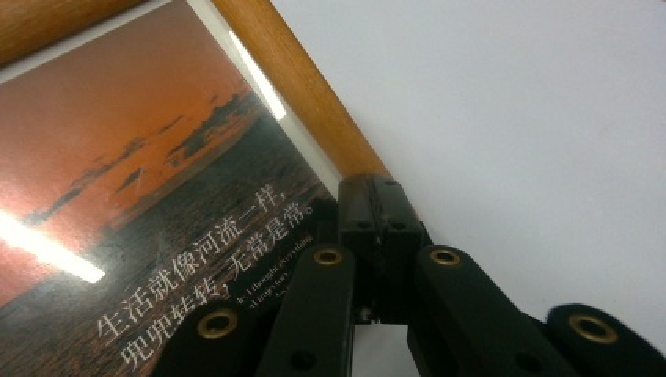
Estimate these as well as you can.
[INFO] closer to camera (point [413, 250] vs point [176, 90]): Point [413, 250]
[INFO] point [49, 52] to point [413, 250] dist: 150 millimeters
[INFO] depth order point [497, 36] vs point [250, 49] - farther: Point [497, 36]
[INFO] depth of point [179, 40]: 140 millimeters
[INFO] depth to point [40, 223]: 107 millimeters
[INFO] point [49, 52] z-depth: 128 millimeters
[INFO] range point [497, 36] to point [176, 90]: 173 millimeters
